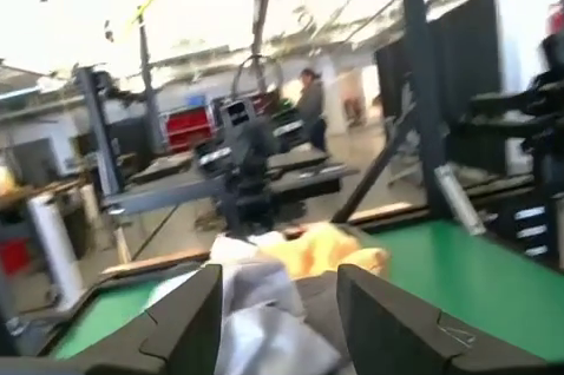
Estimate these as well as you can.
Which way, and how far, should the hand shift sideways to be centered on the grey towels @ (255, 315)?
With respect to the gripper tips, the lateral displacement of the grey towels @ (255, 315) is 0.5 cm to the left.
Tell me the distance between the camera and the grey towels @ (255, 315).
The distance from the camera to the grey towels @ (255, 315) is 24.0 cm.
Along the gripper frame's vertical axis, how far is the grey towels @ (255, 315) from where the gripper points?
The vertical component of the grey towels @ (255, 315)'s offset from the gripper axis, in the wrist image, is 8.7 cm down.
